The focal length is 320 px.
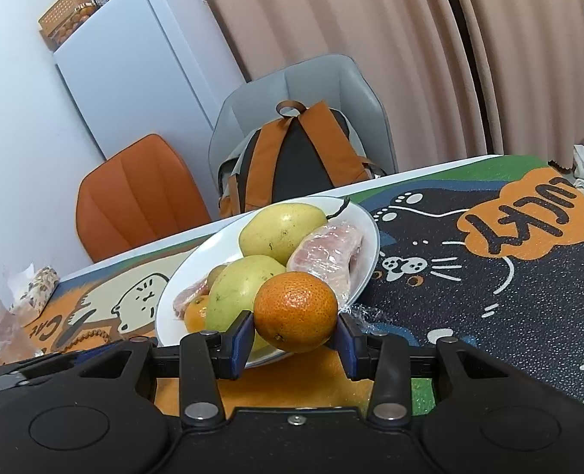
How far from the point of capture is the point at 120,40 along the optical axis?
2.710ft

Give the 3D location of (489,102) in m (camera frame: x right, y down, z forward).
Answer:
(0.879, -0.604, 1.146)

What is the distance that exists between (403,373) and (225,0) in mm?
1514

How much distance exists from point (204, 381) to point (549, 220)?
289mm

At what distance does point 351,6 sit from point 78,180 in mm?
1267

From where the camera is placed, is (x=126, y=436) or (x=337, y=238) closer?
(x=126, y=436)

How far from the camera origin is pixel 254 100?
779 millimetres

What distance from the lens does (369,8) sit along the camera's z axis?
1046mm

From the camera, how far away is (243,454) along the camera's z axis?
4.6 centimetres

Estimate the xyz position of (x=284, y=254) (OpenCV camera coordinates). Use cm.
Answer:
(-0.6, 1.4, 26.0)

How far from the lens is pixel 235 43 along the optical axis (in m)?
1.221

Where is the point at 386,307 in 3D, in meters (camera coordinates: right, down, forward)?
(0.070, 0.052, 0.226)

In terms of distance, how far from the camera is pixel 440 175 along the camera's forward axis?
1.125ft

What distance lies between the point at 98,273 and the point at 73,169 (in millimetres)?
693

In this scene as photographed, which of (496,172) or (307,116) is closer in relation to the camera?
(496,172)

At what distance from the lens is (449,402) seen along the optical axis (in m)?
0.055

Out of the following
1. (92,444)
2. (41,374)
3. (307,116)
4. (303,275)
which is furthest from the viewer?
(307,116)

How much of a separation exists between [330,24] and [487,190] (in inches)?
46.64

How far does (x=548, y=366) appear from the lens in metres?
0.130

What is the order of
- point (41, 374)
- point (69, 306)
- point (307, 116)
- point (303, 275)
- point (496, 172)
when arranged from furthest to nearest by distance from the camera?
1. point (307, 116)
2. point (69, 306)
3. point (496, 172)
4. point (41, 374)
5. point (303, 275)

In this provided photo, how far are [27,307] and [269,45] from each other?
1.304m

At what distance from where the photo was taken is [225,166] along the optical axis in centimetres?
77.1

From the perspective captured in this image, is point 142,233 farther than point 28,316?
Yes
